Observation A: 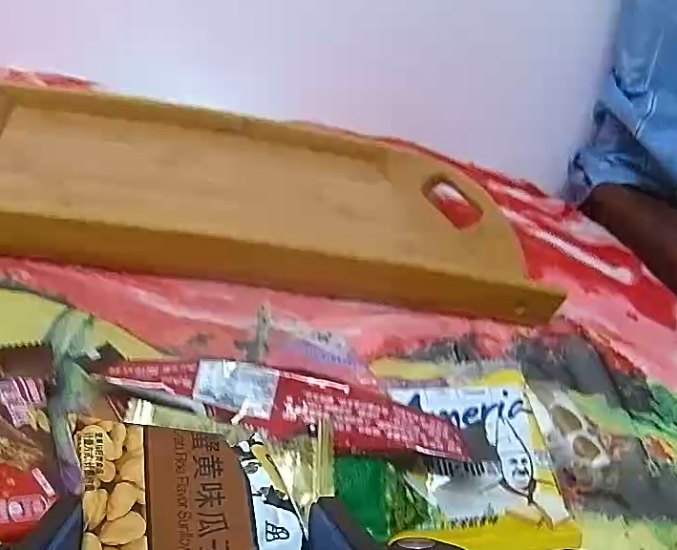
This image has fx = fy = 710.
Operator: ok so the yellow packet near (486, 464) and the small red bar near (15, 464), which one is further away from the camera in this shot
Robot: The yellow packet sits farther back.
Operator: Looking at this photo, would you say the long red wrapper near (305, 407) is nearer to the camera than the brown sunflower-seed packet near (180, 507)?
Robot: No.
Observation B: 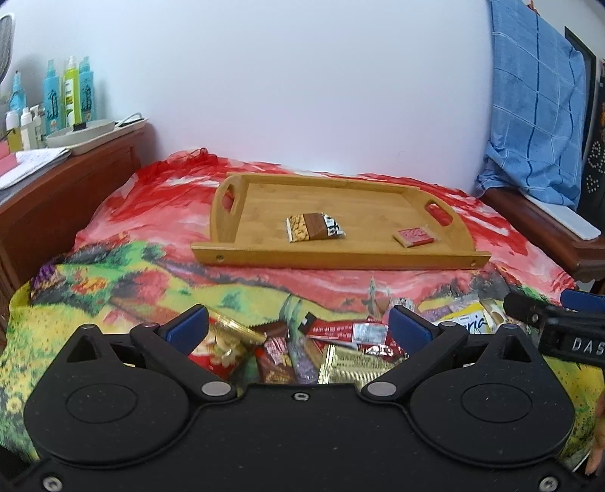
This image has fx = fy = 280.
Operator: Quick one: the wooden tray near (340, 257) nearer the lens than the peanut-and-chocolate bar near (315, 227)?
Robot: Yes.
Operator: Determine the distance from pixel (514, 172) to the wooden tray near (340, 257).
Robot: Somewhere around 26 in.
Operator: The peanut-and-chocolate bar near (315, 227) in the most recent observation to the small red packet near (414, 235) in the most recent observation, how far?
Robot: The distance is about 6 in.
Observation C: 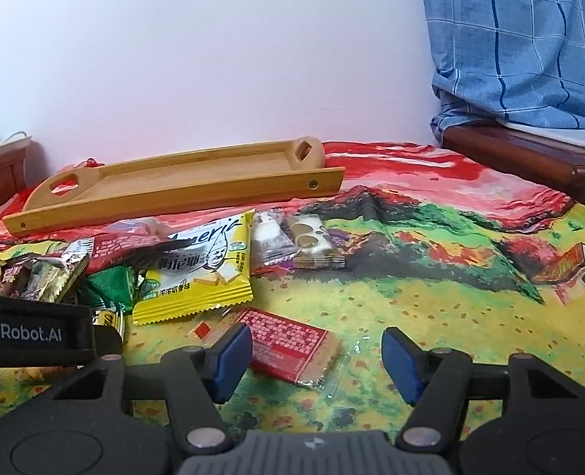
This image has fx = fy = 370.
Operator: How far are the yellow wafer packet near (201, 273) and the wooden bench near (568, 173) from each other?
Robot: 17 in
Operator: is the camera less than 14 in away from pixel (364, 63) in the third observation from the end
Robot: No.
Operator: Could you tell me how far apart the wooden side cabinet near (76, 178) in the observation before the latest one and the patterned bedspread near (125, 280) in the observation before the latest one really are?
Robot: My estimate is 10 in.
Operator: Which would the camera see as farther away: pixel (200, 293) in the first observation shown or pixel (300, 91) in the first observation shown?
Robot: Pixel (300, 91) in the first observation shown.
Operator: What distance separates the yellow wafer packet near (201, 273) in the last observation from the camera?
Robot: Close to 8 in.
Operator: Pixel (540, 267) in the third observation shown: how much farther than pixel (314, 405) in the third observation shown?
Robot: I'd say 3 in.
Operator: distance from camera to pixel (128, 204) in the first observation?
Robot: 15 in from the camera.
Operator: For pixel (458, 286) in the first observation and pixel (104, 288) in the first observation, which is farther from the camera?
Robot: The more distant is pixel (458, 286) in the first observation.
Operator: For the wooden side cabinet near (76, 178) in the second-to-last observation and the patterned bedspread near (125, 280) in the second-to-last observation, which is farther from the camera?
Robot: The farther one is the wooden side cabinet.
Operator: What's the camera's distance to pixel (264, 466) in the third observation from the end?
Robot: Its depth is about 6 in.
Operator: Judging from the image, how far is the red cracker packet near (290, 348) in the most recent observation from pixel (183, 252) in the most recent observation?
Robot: My estimate is 4 in.
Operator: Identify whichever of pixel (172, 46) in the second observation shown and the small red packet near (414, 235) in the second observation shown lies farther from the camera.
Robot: It would be pixel (172, 46) in the second observation shown.
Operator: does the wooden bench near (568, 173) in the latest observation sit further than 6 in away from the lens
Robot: Yes.
